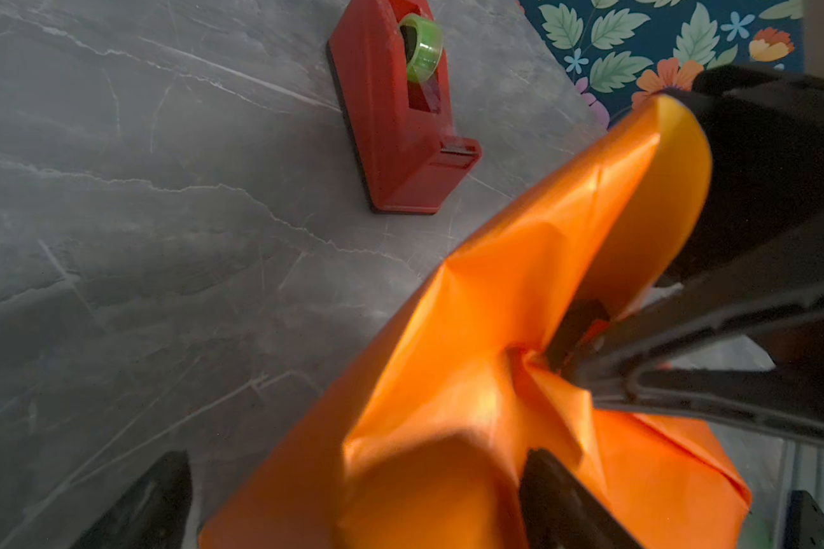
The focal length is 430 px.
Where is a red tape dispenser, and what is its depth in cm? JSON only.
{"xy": [387, 54], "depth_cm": 29.2}
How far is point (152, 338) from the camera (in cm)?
19.7
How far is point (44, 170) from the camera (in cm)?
20.7
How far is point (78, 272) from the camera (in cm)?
19.4
